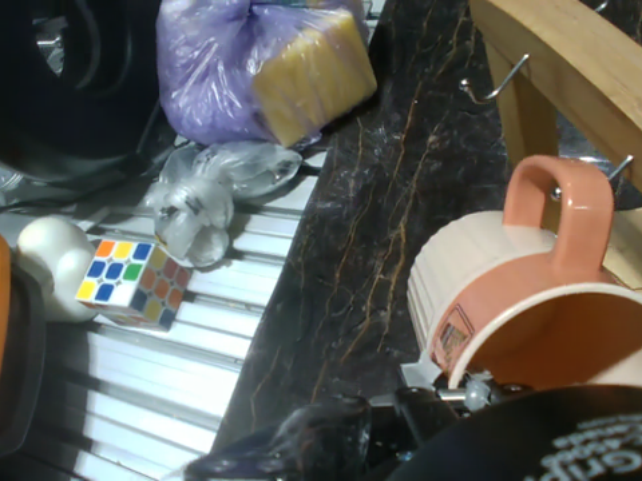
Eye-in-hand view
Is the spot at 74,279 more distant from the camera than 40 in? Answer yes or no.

No.

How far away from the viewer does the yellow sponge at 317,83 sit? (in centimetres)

It's roughly 50 cm from the lens.

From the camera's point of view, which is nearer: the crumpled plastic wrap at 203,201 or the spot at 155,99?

The crumpled plastic wrap at 203,201 is closer to the camera.

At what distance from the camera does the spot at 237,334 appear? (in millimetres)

Somewhere near 477 mm.

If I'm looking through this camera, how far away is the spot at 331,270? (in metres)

Roughly 0.47 m from the viewpoint.

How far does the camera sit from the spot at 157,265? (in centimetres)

49 cm, roughly.

